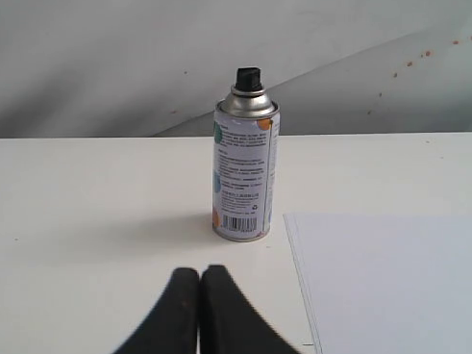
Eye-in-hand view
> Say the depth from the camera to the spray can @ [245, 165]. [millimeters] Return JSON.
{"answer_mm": 437}
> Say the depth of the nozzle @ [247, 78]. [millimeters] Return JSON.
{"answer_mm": 417}
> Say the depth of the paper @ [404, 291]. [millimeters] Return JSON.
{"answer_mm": 401}
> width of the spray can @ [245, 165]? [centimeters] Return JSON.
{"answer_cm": 6}
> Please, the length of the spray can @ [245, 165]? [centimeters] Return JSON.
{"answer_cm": 17}
